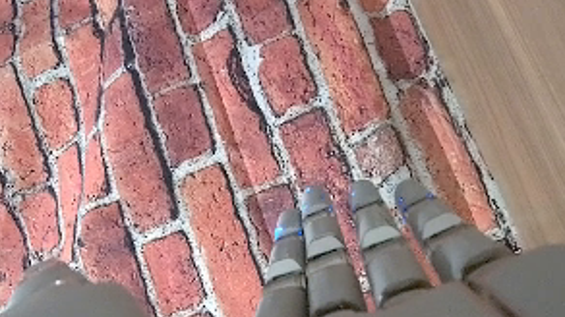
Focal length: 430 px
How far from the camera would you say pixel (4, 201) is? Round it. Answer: That's 60 centimetres.
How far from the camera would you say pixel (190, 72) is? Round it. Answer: That's 55 centimetres.
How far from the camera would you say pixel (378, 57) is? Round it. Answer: That's 53 centimetres.
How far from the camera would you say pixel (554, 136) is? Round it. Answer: That's 33 centimetres.
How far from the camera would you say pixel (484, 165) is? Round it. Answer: That's 49 centimetres.
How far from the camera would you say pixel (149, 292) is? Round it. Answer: That's 49 centimetres.
